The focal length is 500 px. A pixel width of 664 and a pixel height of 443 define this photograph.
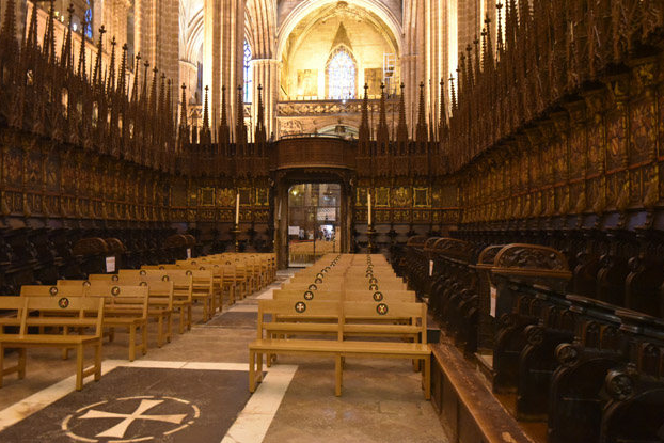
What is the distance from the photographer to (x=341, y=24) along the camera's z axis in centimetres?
4157

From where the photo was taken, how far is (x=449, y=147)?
1483cm

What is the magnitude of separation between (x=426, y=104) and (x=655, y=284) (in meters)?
24.1

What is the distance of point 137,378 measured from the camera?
4.48 meters

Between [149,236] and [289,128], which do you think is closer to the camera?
[149,236]

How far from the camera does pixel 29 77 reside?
10259 millimetres

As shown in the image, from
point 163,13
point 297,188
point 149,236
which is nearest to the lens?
point 149,236

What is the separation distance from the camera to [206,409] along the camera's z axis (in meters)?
3.69

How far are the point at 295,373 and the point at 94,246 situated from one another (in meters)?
5.30

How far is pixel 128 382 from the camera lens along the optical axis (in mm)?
4348

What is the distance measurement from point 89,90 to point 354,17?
113 ft

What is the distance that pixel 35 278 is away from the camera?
7228mm

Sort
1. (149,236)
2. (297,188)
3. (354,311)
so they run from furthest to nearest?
(297,188) → (149,236) → (354,311)

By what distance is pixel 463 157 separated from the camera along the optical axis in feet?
41.9

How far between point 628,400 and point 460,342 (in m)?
2.71

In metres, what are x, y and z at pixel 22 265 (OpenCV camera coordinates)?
(-4.22, 0.60, 6.69)

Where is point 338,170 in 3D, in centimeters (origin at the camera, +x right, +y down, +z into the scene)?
(21, -161, 1561)

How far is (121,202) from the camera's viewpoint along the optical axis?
12.8 meters

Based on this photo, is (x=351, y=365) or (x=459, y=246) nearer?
(x=351, y=365)

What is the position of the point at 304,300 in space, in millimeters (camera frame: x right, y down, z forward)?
(-254, 733, 4618)

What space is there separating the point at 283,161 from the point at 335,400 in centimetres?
1227

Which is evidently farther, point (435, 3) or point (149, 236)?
point (435, 3)

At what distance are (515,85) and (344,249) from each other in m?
8.53
